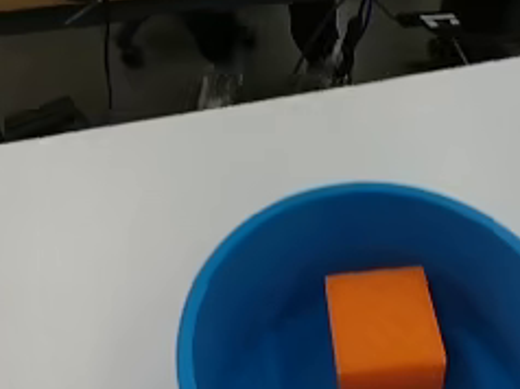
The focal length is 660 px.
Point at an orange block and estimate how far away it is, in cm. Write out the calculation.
Location: (385, 326)
Edge pixels: (332, 335), (439, 326)
Span in the image = sqrt((439 - 332)^2 + (335 - 326)^2) = 107 px
Actual span: about 5.1 cm
Depth = focal length * actual span / span in the image = 660 * 5.1 / 107 = 31.5 cm
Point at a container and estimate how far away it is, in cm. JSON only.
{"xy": [263, 302], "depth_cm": 34.0}
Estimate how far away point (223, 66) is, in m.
1.928
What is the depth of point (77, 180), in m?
0.487
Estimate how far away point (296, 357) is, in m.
0.357
